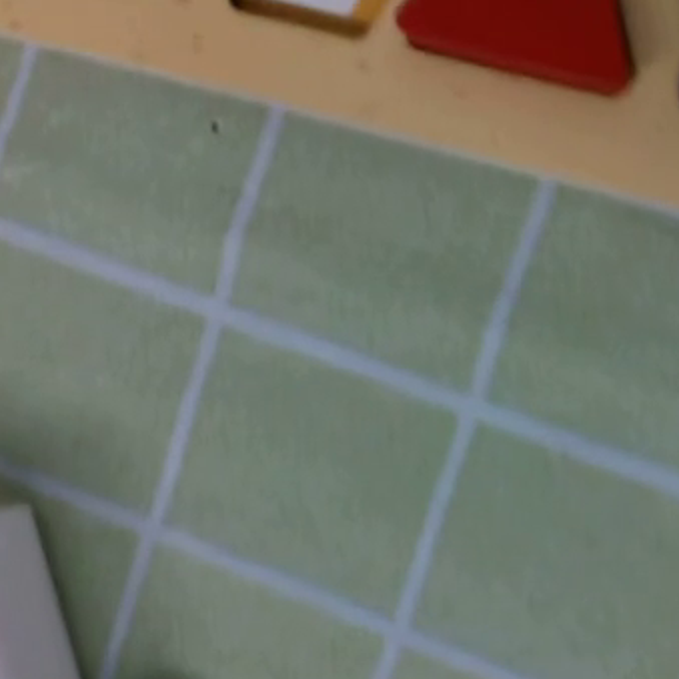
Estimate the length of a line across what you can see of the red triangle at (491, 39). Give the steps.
Real span ≈ 3.6 cm
Edge pixels: (409, 39), (625, 39)
Apparent span = 625 − 409 = 216 px
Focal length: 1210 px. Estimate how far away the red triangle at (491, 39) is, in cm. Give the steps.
Distance = focal length × real span / apparent span = 1210 × 3.6 / 216 = 20.2 cm
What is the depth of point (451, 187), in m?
0.209
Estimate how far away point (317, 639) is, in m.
0.219
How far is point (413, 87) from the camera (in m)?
0.208
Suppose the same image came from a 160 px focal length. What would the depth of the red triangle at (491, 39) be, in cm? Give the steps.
Distance = focal length × real span / apparent span = 160 × 3.6 / 216 = 2.7 cm
